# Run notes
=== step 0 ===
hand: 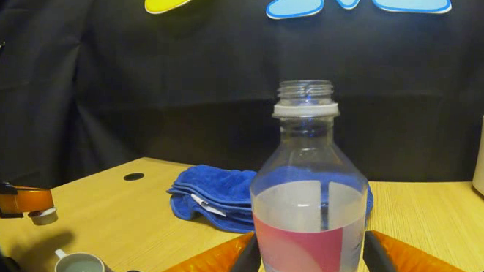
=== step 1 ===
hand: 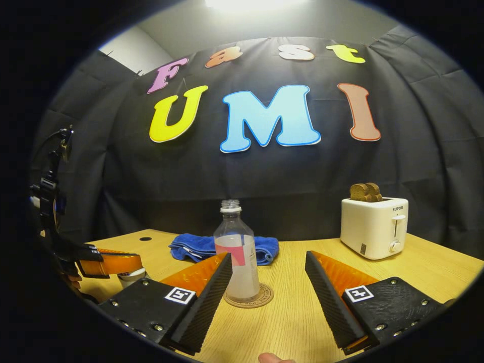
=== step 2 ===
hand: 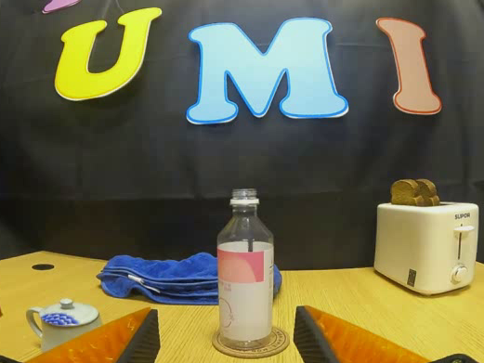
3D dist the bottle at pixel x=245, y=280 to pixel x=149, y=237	0.441 meters.
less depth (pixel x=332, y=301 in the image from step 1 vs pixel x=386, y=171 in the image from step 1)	Pixel x=332, y=301 in the image from step 1.
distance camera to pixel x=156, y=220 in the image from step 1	0.683 meters.
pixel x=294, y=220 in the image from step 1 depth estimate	0.497 meters.
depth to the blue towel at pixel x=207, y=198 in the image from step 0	0.323 meters.
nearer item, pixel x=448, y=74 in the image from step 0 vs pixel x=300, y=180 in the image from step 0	Pixel x=300, y=180 in the image from step 0.
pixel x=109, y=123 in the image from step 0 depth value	0.789 meters.
